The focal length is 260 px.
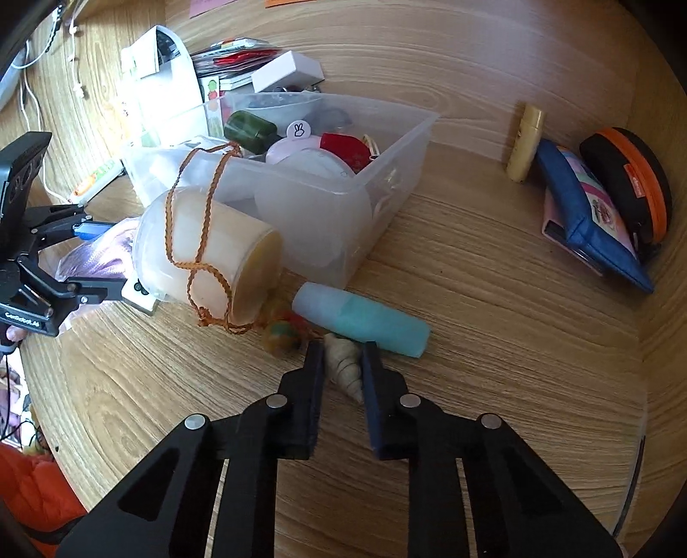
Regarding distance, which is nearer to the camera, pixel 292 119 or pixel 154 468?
pixel 154 468

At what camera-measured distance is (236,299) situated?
107 mm

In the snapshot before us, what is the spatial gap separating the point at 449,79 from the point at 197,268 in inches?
13.71

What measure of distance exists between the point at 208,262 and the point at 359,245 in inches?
3.06

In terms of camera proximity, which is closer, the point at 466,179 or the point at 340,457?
the point at 340,457

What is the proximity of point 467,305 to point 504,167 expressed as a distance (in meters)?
0.256

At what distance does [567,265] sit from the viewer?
17.0cm

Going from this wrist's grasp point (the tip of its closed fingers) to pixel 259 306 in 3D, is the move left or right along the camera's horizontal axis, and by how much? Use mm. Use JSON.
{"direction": "left", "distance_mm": 43}

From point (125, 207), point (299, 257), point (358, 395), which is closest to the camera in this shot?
point (358, 395)

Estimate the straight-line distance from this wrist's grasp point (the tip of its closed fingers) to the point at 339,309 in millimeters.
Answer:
25

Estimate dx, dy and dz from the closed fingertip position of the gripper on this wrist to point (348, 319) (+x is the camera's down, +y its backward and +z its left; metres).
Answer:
(-0.020, -0.001, -0.003)

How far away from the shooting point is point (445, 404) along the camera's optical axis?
112mm

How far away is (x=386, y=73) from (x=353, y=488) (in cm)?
41.0

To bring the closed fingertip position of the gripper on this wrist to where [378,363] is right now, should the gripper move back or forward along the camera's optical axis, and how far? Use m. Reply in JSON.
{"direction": "back", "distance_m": 0.028}

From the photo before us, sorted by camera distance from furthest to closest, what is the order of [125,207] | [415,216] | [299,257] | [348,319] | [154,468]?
[125,207] → [415,216] → [299,257] → [348,319] → [154,468]

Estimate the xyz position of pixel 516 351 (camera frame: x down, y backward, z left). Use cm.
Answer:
(3.9, -12.7, -10.3)

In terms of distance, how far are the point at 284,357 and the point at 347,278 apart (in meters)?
0.057

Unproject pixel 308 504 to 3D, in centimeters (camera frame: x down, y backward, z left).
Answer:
(9.4, -8.4, 1.4)

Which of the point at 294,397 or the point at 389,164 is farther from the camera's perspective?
the point at 389,164

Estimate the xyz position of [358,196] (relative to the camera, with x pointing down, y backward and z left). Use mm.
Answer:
(-37, -106, -8)

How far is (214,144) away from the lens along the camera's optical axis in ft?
0.627

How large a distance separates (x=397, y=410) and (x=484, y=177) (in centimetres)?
28.4

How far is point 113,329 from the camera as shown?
135 millimetres

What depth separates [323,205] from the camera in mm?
107

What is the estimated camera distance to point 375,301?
0.499ft

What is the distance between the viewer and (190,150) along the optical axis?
0.124m

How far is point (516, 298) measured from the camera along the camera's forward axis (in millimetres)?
151
